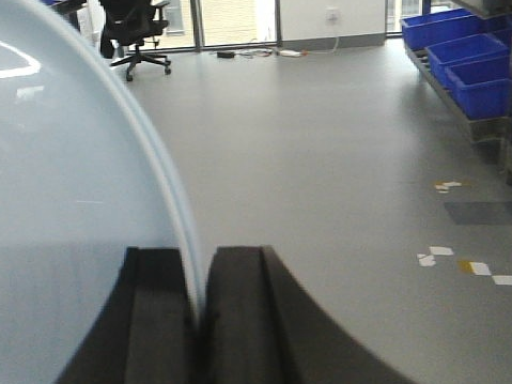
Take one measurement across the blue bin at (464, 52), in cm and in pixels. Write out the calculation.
Physical span ~ 38.9 cm
Edge pixels: (432, 71), (494, 36)
Apparent span = sqrt((494 - 432)**2 + (71 - 36)**2) = 71 px
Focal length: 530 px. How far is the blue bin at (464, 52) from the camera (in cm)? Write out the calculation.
Depth = focal length * physical span / apparent span = 530 * 38.9 / 71 = 290.4 cm
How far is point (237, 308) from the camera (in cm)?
9.5
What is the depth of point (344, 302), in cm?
161.7
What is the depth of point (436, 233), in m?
1.91
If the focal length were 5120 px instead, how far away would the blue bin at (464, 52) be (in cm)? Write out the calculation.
Depth = focal length * physical span / apparent span = 5120 * 38.9 / 71 = 2805.2 cm
